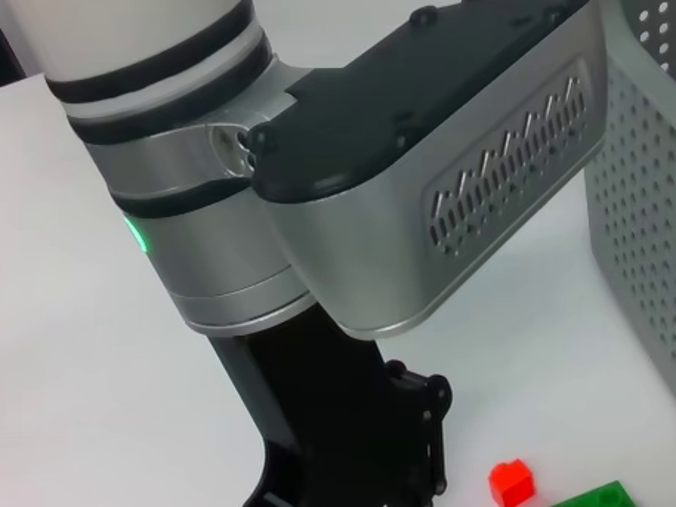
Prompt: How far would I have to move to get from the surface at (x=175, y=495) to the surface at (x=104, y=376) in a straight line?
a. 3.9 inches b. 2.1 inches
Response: a. 3.9 inches

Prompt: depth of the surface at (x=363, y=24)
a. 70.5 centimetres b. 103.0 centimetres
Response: a. 70.5 centimetres

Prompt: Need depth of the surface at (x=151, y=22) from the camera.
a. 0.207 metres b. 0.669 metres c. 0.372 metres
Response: a. 0.207 metres

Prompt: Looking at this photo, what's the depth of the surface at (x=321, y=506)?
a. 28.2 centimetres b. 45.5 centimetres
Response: a. 28.2 centimetres

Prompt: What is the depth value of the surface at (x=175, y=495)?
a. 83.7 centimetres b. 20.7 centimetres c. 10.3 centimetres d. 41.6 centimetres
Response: d. 41.6 centimetres

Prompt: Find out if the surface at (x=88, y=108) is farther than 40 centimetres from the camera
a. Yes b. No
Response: b. No

